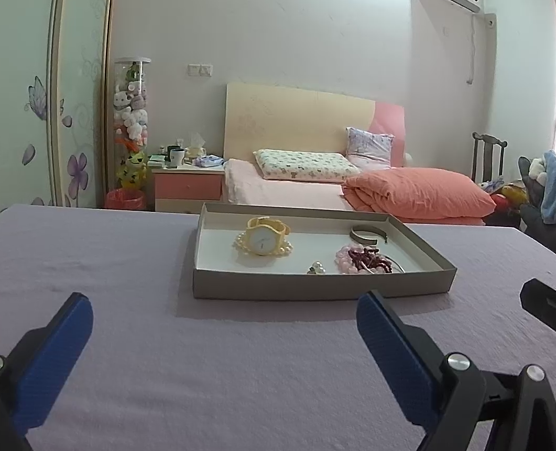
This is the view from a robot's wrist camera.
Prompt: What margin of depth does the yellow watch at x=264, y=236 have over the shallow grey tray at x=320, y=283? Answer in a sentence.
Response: Seen from the camera, the yellow watch at x=264, y=236 lies further off than the shallow grey tray at x=320, y=283 by about 8.1cm.

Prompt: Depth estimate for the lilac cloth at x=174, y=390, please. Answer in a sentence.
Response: The distance from the camera to the lilac cloth at x=174, y=390 is 20.7cm.

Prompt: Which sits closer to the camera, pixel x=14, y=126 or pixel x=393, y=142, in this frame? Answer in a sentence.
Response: Of pixel x=14, y=126 and pixel x=393, y=142, the lower depth value goes to pixel x=14, y=126.

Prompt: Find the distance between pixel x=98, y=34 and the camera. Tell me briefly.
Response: Pixel x=98, y=34 is at a depth of 158.2cm.

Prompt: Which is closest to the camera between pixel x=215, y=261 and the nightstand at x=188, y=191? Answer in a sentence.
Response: From the camera's viewpoint, the closer of pixel x=215, y=261 and the nightstand at x=188, y=191 is pixel x=215, y=261.

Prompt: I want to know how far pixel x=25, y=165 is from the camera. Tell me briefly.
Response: Along the camera's viewing axis, pixel x=25, y=165 is 100.5cm out.

